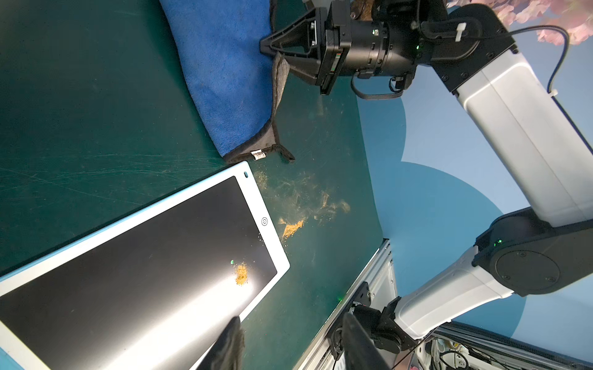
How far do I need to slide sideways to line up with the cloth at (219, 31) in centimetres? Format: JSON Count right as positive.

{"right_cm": -8.9}

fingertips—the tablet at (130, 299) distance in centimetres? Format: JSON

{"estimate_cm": 20.2}

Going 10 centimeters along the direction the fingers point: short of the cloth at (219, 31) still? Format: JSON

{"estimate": true}

